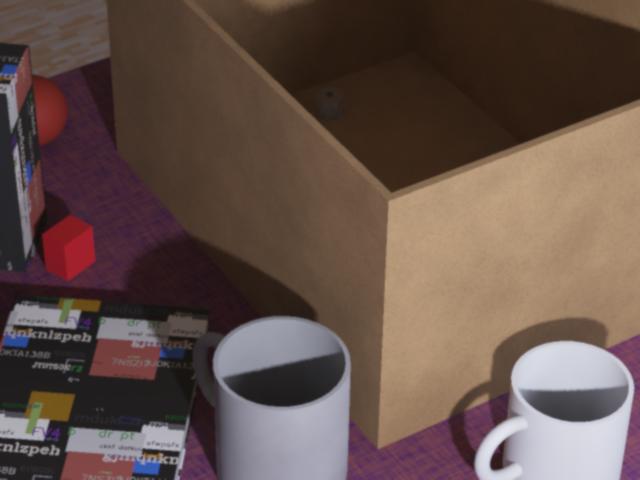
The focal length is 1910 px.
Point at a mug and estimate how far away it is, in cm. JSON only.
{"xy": [567, 397], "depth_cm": 132.6}
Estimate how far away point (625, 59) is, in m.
1.429
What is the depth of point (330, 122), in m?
1.618
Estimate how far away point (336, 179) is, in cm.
124.1
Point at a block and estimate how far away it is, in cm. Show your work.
Pixel: (68, 247)
Edges: (45, 264), (92, 231)
Span in the image = √((92 - 45)² + (264 - 231)²) = 57 px
Real span ≈ 4.5 cm
Depth = focal length × real span / span in the image = 1910 × 4.5 / 57 = 150.8 cm
